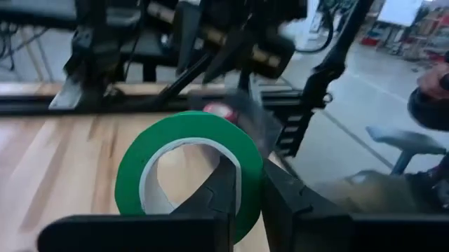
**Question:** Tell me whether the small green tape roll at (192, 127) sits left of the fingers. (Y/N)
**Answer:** Y

